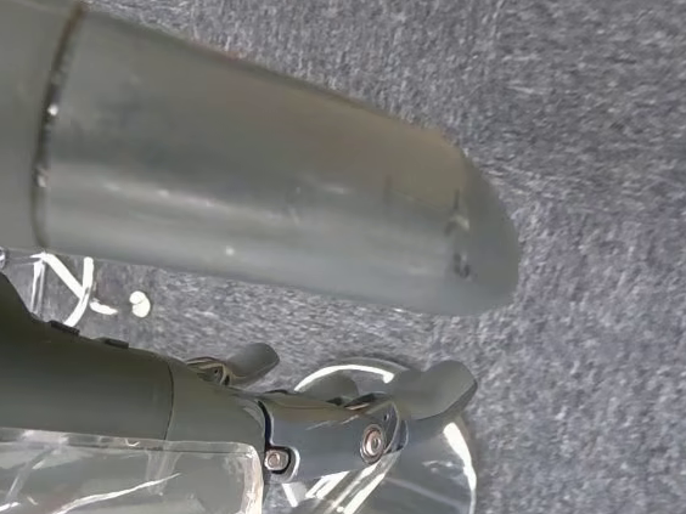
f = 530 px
- pixel <139, 301> camera range: 37 inches
- distance from camera to pixel <350, 47>: 28 inches
- camera-to-pixel <428, 88> distance: 27 inches
- Distance (pixel <428, 88>, pixel <545, 22>): 6 inches
- estimated depth of pixel <545, 22>: 24 inches
